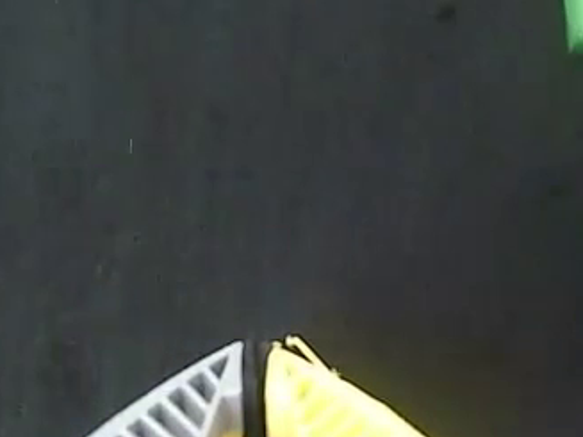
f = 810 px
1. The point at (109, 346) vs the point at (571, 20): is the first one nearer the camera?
yes
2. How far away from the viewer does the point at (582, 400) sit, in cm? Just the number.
19.0
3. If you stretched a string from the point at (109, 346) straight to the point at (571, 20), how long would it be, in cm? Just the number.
14.9
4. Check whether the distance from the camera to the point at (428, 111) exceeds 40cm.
no
